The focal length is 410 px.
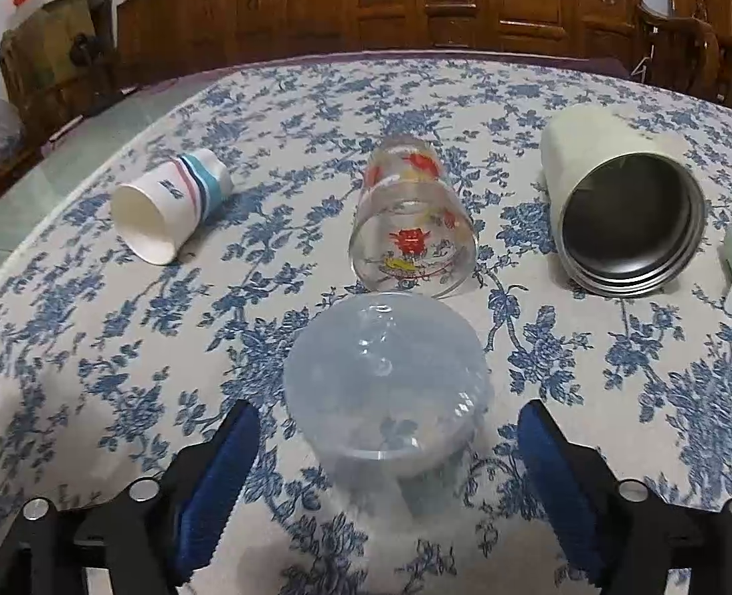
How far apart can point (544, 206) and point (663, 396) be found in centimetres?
16.5

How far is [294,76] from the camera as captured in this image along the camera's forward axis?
1.997 ft

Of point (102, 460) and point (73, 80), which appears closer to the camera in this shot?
point (102, 460)

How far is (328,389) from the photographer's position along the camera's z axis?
10.5cm

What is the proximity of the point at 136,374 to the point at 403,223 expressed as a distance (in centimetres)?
18.8

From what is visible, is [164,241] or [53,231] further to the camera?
[53,231]

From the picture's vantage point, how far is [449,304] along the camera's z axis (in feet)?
0.74

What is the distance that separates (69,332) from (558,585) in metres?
0.34

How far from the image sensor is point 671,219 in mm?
193

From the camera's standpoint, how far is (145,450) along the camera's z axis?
18.2 cm

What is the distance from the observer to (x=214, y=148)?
43.1 centimetres

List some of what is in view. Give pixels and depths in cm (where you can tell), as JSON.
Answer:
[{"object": "desk", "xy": [725, 452], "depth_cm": 13.1}, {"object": "cream steel-lined flask", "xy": [618, 205], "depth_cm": 20.8}, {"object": "paper cup", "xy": [170, 211], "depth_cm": 26.0}, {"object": "clear plastic cup", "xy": [387, 379]}, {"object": "clear glass", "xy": [411, 225]}]

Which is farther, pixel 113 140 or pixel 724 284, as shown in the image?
pixel 113 140

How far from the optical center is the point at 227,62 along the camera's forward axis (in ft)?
4.42

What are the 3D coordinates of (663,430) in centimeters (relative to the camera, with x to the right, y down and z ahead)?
(14.0, 6.3, 15.0)

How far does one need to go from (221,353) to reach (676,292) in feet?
0.91

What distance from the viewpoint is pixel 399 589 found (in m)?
0.13

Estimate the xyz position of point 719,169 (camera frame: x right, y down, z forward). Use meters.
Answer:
(0.373, -0.138, 0.301)
